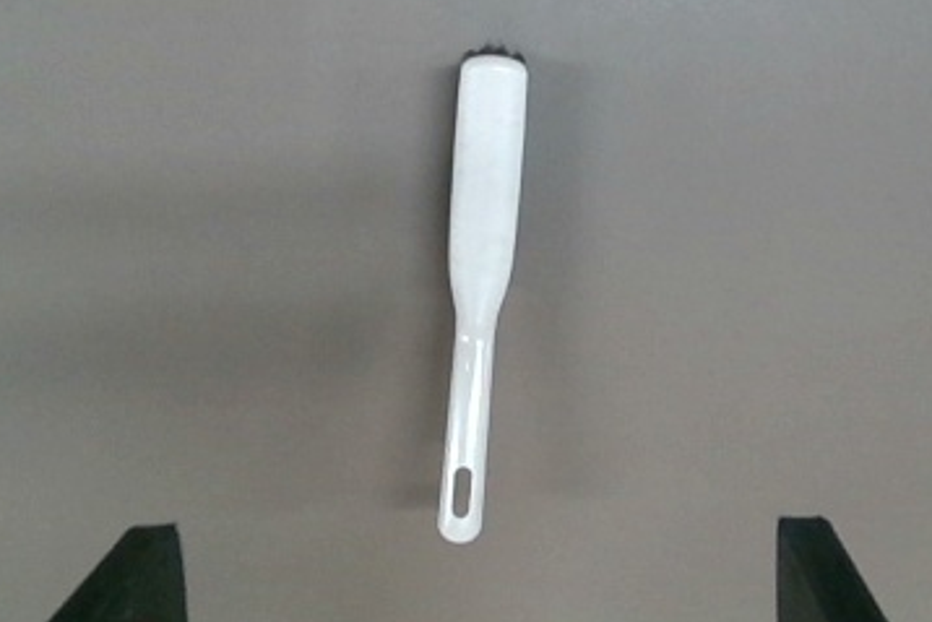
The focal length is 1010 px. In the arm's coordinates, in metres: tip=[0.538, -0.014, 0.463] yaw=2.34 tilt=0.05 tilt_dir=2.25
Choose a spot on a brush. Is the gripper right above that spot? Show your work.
Brush: at (488, 196)
Going straight down, the gripper lands at: (487, 187)
Gap right in the picture ~ -0.001 m
Gap up in the picture ~ -0.005 m
Picture right, in the arm's axes = (cos(yaw), sin(yaw)) = (cos(2.34), sin(2.34)) = (-0.696, 0.718)
Picture up, in the arm's axes = (-sin(yaw), cos(yaw)) = (-0.718, -0.696)
Move = gap right * picture right + gap up * picture up = -0.001 * (-0.696, 0.718) + (-0.005) * (-0.718, -0.696) = (0.004, 0.003) m
Target = tip + move = (0.538, -0.014) + (0.004, 0.003) = (0.542, -0.011) m
Length of the move = sqrt(0.004**2 + 0.003**2) = 0.005 m
Lined up (within 0.02 m)? 0.005 < 0.02, so yes
